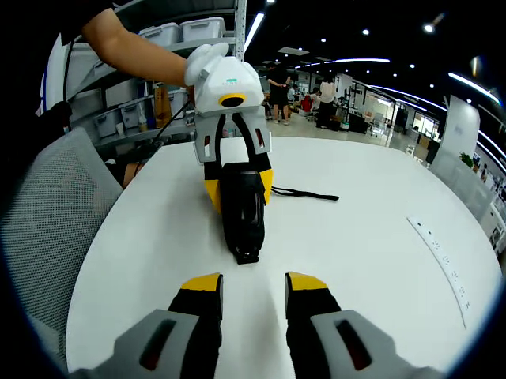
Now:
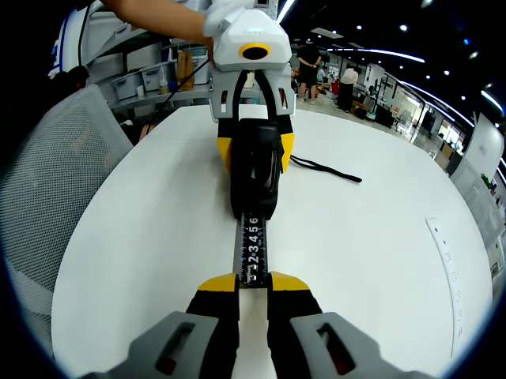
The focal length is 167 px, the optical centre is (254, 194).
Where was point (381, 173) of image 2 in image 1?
[358, 185]
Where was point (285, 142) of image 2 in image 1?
[265, 178]
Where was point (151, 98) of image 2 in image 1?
[131, 136]
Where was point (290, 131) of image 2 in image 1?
[269, 167]
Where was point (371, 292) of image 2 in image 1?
[364, 293]
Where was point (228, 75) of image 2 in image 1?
[209, 120]
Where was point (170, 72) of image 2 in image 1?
[147, 108]
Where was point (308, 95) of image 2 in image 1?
[282, 116]
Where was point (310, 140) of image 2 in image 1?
[287, 166]
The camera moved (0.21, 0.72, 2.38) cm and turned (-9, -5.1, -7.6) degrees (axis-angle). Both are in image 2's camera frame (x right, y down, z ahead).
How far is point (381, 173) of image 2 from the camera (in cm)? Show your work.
Same point in image 1: (358, 185)
Lens distortion: too large to triangulate
Depth ≈ 26.6 cm
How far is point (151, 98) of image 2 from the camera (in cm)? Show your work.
Same point in image 1: (131, 136)
Lens distortion: too large to triangulate
Depth ≈ 80.5 cm
